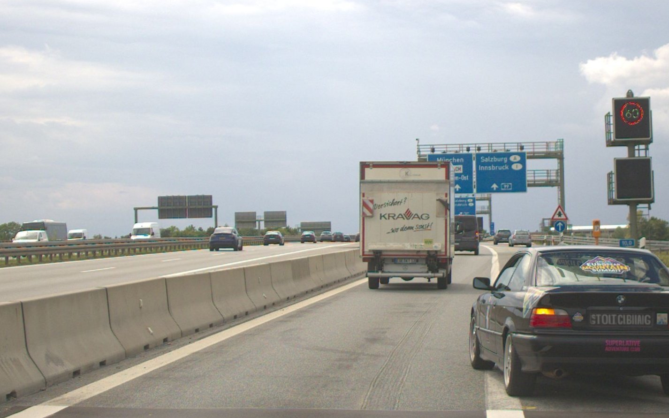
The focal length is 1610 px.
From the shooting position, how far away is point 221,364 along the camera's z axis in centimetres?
1787

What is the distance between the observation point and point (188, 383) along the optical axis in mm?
15667

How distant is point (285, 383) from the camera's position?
15.7m

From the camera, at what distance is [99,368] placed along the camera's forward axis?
655 inches

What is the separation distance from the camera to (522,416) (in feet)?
42.4

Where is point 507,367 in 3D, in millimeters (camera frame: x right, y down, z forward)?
(1740, 1577, 16154)

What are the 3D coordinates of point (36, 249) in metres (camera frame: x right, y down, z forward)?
(-12.58, 1.72, 67.63)

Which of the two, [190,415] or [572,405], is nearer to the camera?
[190,415]

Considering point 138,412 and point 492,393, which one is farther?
point 492,393

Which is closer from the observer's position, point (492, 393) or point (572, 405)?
point (572, 405)

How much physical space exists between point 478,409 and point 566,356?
85 centimetres

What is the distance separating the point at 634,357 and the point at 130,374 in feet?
19.1

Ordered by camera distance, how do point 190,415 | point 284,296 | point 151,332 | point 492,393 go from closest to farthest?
point 190,415, point 492,393, point 151,332, point 284,296

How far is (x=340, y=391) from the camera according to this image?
14.7 meters

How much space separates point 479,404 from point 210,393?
2.52 m

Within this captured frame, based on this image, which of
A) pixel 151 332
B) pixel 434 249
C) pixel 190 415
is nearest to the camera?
pixel 190 415

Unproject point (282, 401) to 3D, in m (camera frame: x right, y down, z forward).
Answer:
(-0.45, 1.68, 14.08)

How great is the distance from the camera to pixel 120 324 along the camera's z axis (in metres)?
18.4

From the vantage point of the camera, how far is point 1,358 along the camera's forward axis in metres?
13.8

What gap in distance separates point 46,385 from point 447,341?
796 centimetres

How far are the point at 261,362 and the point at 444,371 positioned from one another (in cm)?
233

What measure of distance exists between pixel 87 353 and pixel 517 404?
4.99 m

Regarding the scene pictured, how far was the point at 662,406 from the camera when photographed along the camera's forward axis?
13.7 metres
